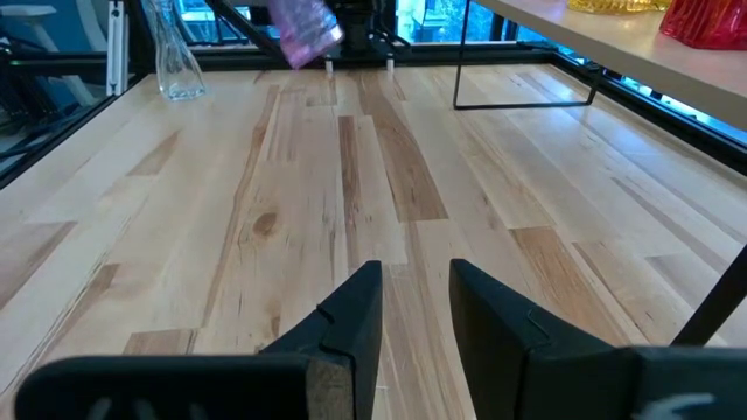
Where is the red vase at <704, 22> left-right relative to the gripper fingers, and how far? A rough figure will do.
Around 17 cm to the right.
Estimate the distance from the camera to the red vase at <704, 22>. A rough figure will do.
Roughly 21 cm.
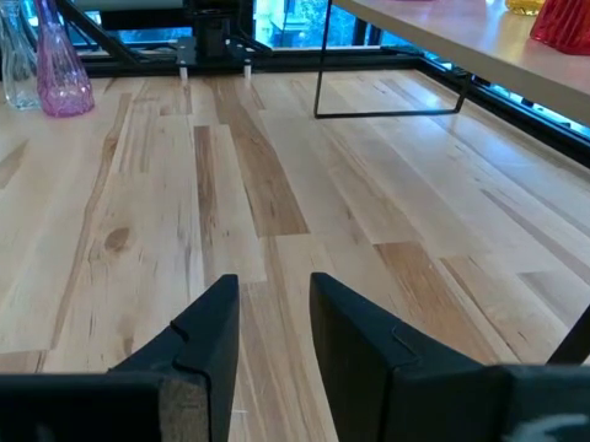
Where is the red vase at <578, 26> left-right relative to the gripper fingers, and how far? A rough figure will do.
Around 17 cm to the right.
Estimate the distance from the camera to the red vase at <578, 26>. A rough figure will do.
Roughly 21 cm.
